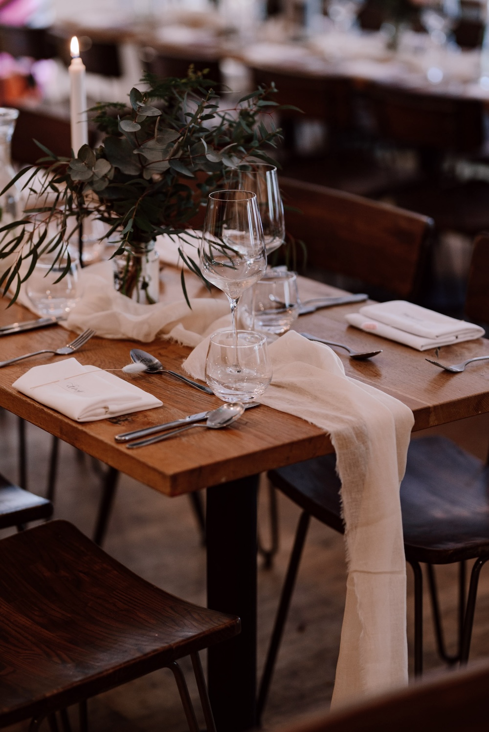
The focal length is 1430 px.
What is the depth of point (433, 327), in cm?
221.1
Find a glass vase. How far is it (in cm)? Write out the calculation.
Position in the image: (138, 273)
Edge pixels: (136, 245), (141, 302)
Size in the image = √((141 − 136)² + (302 − 245)²) = 57 px
Actual size ≈ 9.1 cm
Distance = focal length × actual size / size in the image = 1430 × 9.1 / 57 = 228.3 cm
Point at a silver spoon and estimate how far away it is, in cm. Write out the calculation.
Position in the image: (211, 422)
Edge pixels: (128, 447), (244, 408)
Size in the image = √((244 − 128)² + (447 − 408)²) = 122 px
Actual size ≈ 16.2 cm
Distance = focal length × actual size / size in the image = 1430 × 16.2 / 122 = 189.9 cm
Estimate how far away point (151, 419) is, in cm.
190.7
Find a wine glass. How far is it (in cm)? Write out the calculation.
Position in the image: (233, 245)
Edge pixels: (231, 189), (234, 331)
Size in the image = √((234 − 231)² + (331 − 189)²) = 142 px
Actual size ≈ 20.2 cm
Distance = focal length × actual size / size in the image = 1430 × 20.2 / 142 = 203.4 cm
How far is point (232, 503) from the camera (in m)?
2.096
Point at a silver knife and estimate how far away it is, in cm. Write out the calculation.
Position in the image: (168, 425)
Edge pixels: (114, 439), (257, 403)
Size in the image = √((257 − 114)² + (439 − 403)²) = 147 px
Actual size ≈ 19.2 cm
Distance = focal length × actual size / size in the image = 1430 × 19.2 / 147 = 186.8 cm
